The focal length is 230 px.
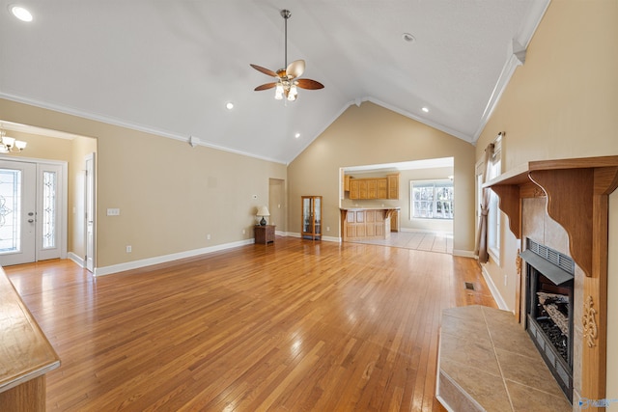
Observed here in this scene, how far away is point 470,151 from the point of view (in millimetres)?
5387

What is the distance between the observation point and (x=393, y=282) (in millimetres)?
3686

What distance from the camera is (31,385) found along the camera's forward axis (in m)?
0.70

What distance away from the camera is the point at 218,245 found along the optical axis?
239 inches

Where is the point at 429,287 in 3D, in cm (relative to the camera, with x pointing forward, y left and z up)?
(347, -182, -123)

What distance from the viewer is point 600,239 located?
102 centimetres

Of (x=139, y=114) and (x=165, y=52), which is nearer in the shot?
(x=165, y=52)

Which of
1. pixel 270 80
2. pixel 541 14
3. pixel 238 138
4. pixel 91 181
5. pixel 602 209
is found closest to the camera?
pixel 602 209

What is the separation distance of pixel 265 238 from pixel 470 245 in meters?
5.27

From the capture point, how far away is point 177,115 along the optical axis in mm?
4633

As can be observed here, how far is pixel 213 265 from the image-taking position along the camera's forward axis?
15.1ft

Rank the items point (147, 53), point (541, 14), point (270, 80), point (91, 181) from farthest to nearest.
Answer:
1. point (270, 80)
2. point (91, 181)
3. point (147, 53)
4. point (541, 14)

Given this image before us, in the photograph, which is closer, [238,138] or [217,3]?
[217,3]

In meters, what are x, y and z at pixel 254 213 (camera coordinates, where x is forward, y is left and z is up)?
(7.19, 1.71, -0.24)

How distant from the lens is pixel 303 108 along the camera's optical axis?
616 centimetres

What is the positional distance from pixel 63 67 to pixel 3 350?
13.6ft

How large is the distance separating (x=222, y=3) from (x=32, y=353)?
13.5ft

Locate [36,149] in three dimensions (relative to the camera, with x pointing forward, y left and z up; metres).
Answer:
(4.72, 5.60, 1.17)

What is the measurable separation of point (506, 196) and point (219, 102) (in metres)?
4.99

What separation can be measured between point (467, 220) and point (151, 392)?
6236mm

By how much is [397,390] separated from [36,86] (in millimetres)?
5548

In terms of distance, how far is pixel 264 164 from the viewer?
7492 mm

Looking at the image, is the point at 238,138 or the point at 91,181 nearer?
the point at 91,181
